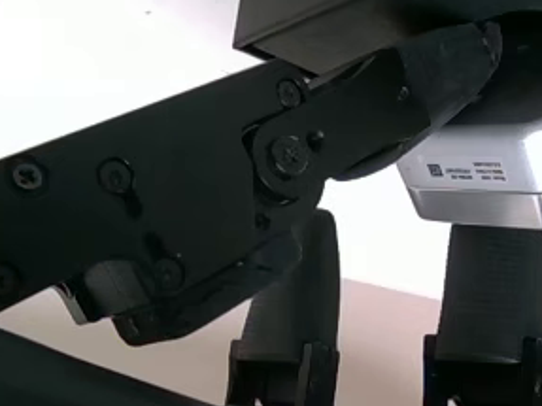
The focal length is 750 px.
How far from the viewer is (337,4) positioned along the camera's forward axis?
0.462 feet

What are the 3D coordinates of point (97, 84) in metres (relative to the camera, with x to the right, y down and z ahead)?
(-0.071, -0.049, 0.332)

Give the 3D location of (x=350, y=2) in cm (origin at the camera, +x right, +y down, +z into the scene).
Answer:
(1.5, -3.6, 13.9)

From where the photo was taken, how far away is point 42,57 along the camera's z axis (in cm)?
31.3

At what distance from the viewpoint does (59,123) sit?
0.402m

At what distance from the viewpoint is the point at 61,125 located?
40.6 cm

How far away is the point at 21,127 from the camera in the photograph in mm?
426

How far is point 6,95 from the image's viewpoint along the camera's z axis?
0.372 meters

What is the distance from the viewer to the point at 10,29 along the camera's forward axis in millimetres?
291

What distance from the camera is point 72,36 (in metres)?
0.287

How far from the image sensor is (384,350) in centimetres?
116.0
